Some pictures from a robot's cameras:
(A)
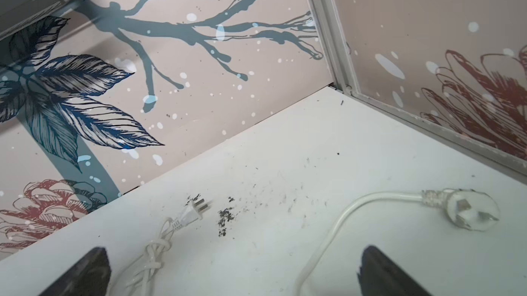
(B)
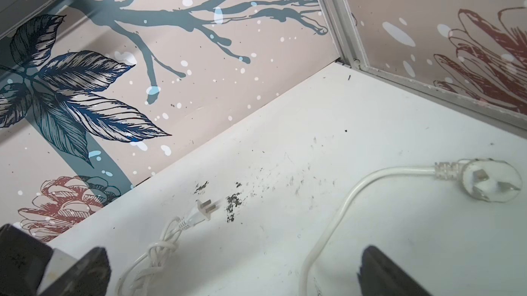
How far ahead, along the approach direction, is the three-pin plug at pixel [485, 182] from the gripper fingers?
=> About 8.9 cm.
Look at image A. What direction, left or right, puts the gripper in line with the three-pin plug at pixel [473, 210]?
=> Right.
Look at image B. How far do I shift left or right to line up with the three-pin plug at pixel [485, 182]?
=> Right by 19.6 cm.
